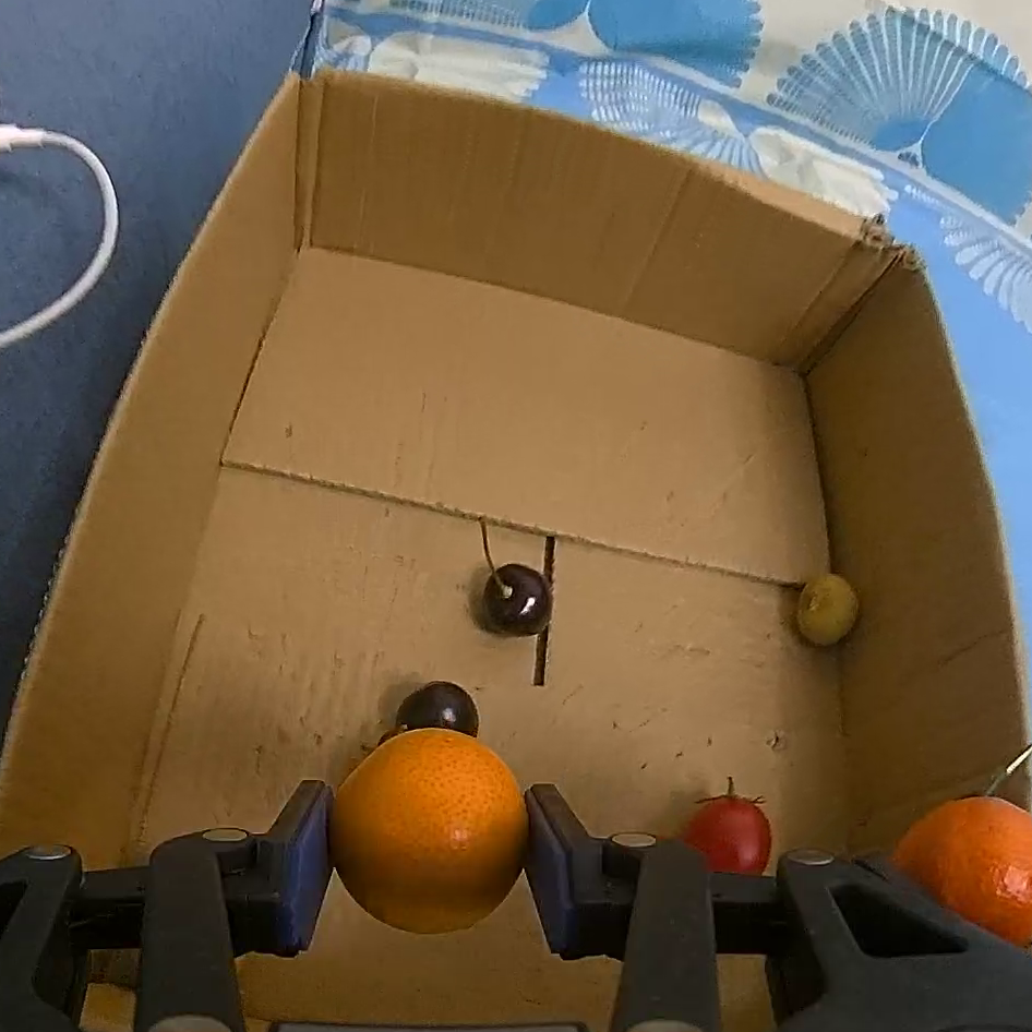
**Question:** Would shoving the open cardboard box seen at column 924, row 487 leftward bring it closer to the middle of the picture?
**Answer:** yes

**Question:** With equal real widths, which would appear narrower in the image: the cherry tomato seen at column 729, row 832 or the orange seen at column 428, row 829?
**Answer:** the cherry tomato

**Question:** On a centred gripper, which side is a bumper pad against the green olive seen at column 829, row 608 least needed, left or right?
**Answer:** left

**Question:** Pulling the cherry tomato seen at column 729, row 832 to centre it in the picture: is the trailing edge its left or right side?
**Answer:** right

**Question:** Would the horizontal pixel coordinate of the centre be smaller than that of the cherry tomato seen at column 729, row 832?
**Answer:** yes

